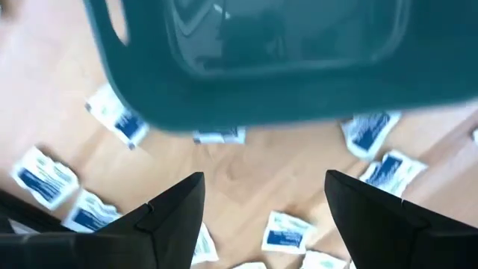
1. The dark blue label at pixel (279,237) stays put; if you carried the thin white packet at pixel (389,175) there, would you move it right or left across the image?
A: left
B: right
A
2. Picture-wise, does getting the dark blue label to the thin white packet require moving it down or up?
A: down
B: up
B
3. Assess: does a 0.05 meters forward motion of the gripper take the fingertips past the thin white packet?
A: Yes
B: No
B
